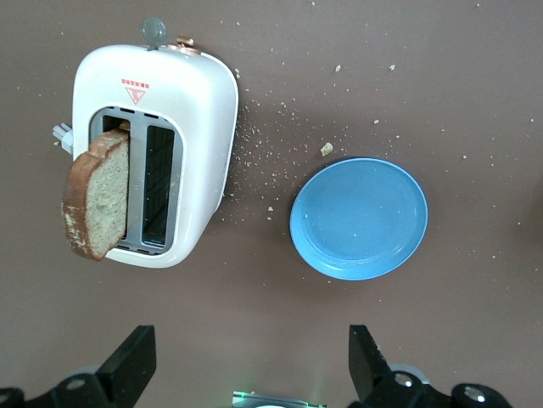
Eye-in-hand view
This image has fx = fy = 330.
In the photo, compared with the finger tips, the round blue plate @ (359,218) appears higher.
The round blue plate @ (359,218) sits 0.363 metres from the gripper's fingertips.
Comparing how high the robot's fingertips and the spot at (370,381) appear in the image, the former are higher.
